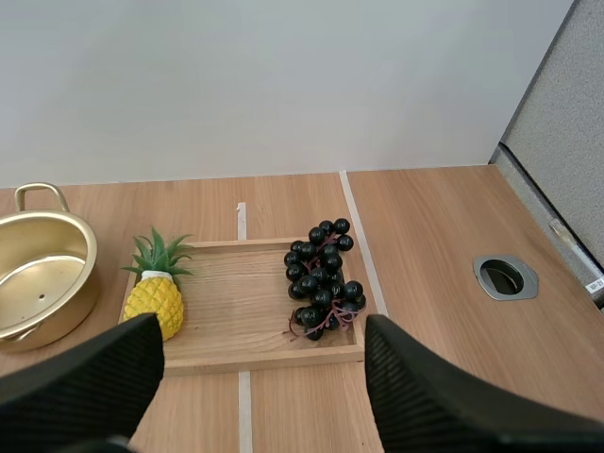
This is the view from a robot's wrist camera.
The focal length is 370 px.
Q1. Range to the spot at (393, 97) in centimetres? Tell me briefly.
A1. Roughly 51.3 cm from the viewpoint.

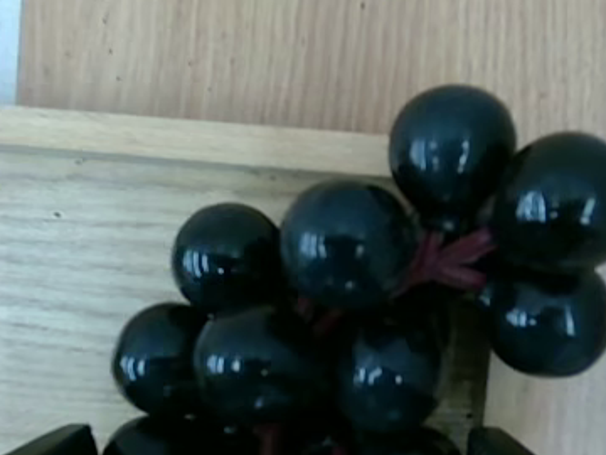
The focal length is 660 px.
Q2. Range to the spot at (211, 388) in centimetres? Tell me briefly.
A2. Roughly 10.2 cm from the viewpoint.

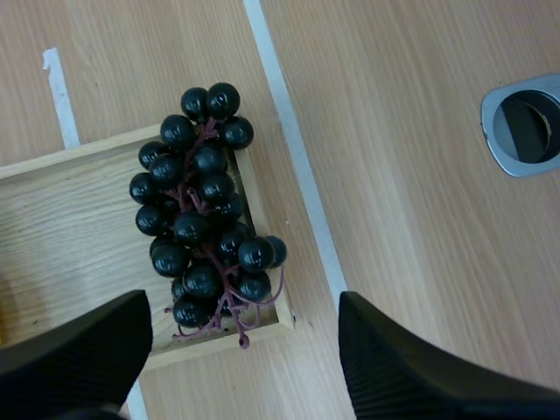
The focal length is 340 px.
Q3. Range to the spot at (167, 132) in centimetres? Tell me briefly.
A3. Roughly 20.1 cm from the viewpoint.

